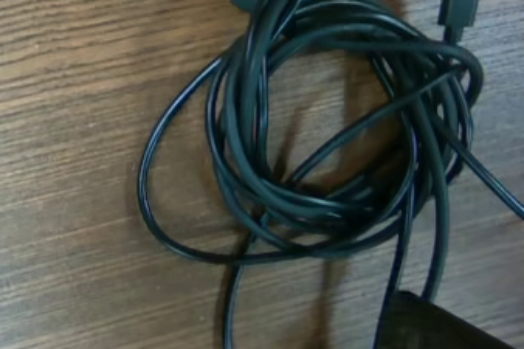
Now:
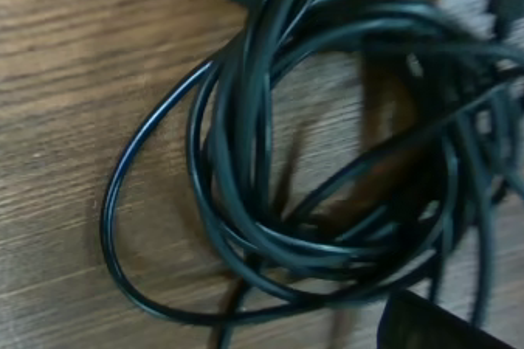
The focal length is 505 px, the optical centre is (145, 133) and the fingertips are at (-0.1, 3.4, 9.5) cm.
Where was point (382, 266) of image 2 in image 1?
[361, 223]
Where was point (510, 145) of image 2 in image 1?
[461, 126]
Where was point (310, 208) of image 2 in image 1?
[303, 174]
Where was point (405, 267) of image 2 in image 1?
[379, 225]
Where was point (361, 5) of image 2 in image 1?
[337, 13]
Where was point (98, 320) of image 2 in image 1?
[133, 260]
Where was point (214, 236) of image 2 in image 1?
[227, 192]
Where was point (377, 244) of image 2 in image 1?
[358, 202]
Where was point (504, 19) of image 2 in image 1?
[451, 27]
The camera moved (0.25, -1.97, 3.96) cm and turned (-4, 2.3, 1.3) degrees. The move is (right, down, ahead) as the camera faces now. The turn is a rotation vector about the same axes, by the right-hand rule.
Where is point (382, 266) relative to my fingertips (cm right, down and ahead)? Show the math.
Same point in image 1: (361, 223)
Lens distortion: small
Corrected for the turn = (361, 223) rotated by (4, -2.3, -1.3) degrees = (337, 181)
Shift in y = 181 − 266 = -85 px
Pixels from centre = 181 − 133 = 48 px
Depth = (focal length × move down − pixels from centre × move ahead) / shift = (505 × (-1.97) − 48 × 3.96) / (-85) = (-994.85 − 190.08) / (-85) = -1184.93 / (-85) = 13.9 cm
Right of the camera = (x − centre x) × depth / focal length = (382 − 145) × 13.9 / 505 = 6.5 cm
Down from the camera = (y − centre y) × depth / focal length = (266 − 133) × 13.9 / 505 = 3.7 cm
Offset = (right, down, depth) − fingertips = (6.5, 3.7, 13.9) − (-0.1, 3.4, 9.5) = (6.6, 0.3, 4.4) cm
Between the fingers? no
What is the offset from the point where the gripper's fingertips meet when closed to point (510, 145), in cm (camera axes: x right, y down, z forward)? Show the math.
Same point in image 1: (461, 126)
Lens distortion: small
Corrected for the turn = (461, 126) rotated by (4, -2.3, -1.3) degrees = (434, 84)
Shift in x = 434 − 510 = -76 px
Pixels from centre = 434 − 145 = 289 px
Depth = (focal length × move right − pixels from centre × move ahead) / shift = (505 × 0.25 − 289 × 3.96) / (-76) = (126.25 − 1144.44) / (-76) = -1018.19 / (-76) = 13.4 cm
Right of the camera ≈ 9.9 cm
Down from the camera ≈ 0.3 cm
Offset = (right, down, depth) − fingertips = (9.9, 0.3, 13.4) − (-0.1, 3.4, 9.5) = (10.0, -3.1, 3.9) cm
Between the fingers? no
